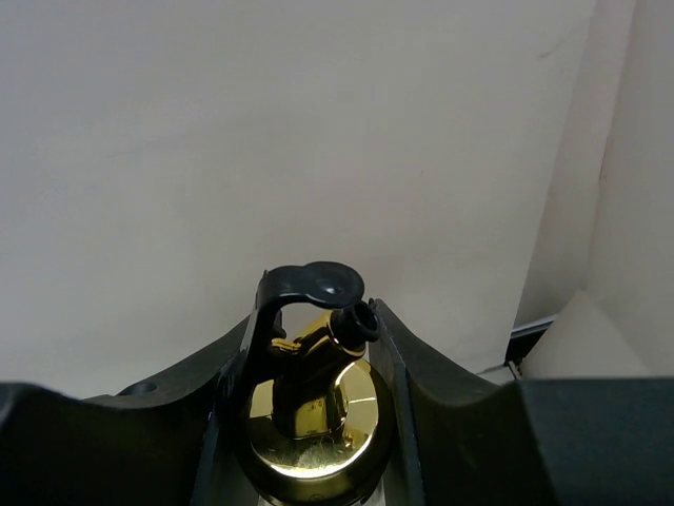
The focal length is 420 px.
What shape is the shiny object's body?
Its body is rounded.
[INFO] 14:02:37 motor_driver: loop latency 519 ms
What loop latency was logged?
519 ms
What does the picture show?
A shiny gold pot-like object with a black handle and a black-tipped spout sits between dark gripper jaws, against a plain pale background.
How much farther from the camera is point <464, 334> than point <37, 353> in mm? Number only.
121
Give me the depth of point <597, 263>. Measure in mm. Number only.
429
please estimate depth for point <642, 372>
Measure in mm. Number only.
411
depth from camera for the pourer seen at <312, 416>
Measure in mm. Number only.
86
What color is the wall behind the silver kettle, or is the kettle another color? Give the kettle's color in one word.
Gold
